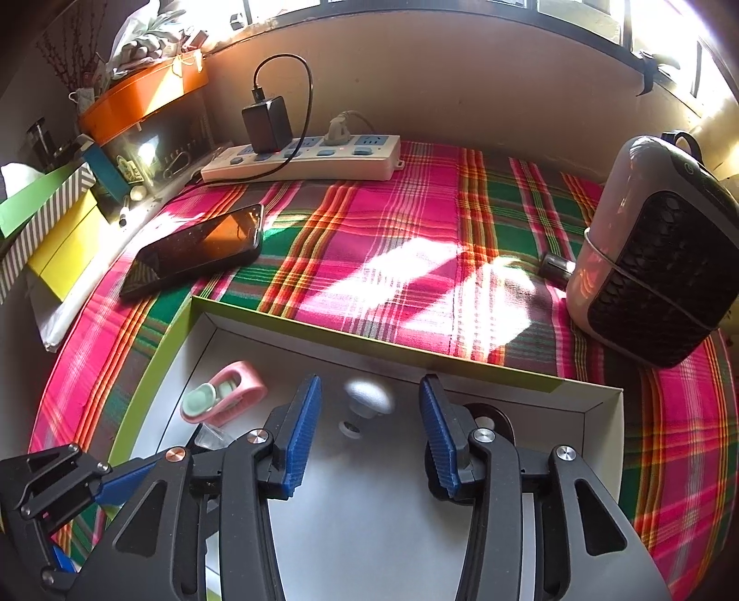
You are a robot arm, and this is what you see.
Compute the depth of the small white round knob at <370, 398> in camera coordinates. I need it in cm. Return JSON.
Answer:
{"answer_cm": 11.6}
Along the viewing direction, how far away is the black charger at <268, 125> in cm? Return JSON.
Answer:
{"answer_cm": 25.6}
I need to know which is nearer the camera, point <292, 465> or the black phone at <194, 250>. Return JSON.
Answer:
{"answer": "point <292, 465>"}
I'm wondering how far the small white round knob at <370, 398> is from point <465, 258>. I need it in cm. Return JSON.
Answer:
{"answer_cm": 12.8}
Taking depth into account, what's the distance between point <292, 465> and the black phone at <194, 250> in cm? Return JSON.
Answer:
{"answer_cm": 21.8}
Of point <174, 119> and point <547, 201>, which sits deeper in the scene? Return JSON.
Answer:
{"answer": "point <174, 119>"}
Point <420, 328> — depth in cm? Return JSON.
Answer:
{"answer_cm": 16.3}
